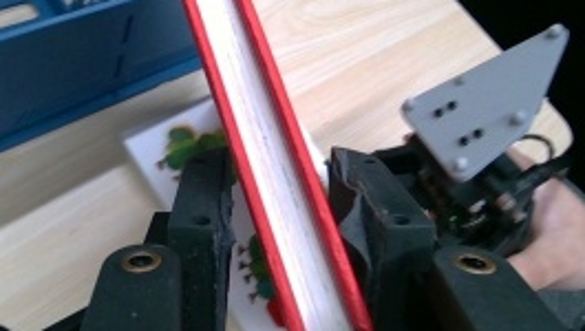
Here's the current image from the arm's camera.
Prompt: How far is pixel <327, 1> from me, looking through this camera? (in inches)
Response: 19 in

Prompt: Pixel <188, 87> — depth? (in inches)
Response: 14 in

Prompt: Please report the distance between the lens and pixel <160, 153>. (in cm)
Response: 30 cm

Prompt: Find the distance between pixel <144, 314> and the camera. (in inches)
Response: 2 in

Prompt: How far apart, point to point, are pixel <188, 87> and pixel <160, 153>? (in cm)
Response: 7 cm

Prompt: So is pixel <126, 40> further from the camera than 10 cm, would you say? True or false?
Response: True

